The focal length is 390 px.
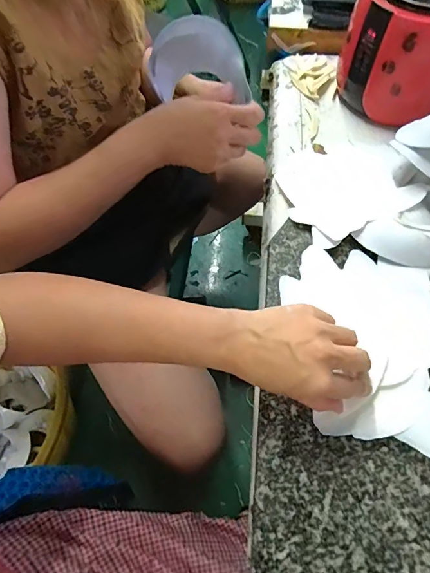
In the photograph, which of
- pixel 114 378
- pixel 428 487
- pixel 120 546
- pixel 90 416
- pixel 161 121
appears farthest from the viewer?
pixel 90 416

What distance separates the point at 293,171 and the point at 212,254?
36.66 inches

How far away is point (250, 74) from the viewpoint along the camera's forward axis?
2.007 meters

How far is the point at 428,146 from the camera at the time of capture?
39.4cm

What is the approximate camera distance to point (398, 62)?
485 mm

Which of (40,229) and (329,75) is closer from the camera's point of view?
(40,229)

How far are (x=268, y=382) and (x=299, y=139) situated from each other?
0.400 metres

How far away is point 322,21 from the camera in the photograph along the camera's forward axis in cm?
65.5

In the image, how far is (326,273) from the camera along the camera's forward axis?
0.408 m

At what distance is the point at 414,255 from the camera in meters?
0.391

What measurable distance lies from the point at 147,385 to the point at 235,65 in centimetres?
46.3

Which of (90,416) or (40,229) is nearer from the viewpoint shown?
(40,229)

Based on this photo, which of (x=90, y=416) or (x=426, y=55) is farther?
(x=90, y=416)

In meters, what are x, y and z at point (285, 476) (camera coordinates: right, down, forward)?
(0.056, 0.148, 0.330)

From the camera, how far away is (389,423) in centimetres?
33.1

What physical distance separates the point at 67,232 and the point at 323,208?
1.008 feet

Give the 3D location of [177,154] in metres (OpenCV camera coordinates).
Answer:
(-0.042, -0.149, 0.427)

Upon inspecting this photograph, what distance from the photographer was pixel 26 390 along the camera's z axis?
1105mm

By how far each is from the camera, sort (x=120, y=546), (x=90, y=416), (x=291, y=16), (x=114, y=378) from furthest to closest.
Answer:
(x=90, y=416), (x=291, y=16), (x=114, y=378), (x=120, y=546)

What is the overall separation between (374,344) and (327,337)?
0.093 m

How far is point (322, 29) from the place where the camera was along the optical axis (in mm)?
656

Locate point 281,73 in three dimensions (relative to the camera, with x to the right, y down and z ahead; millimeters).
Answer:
(117, -378, 655)

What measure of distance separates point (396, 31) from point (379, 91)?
8.3 cm
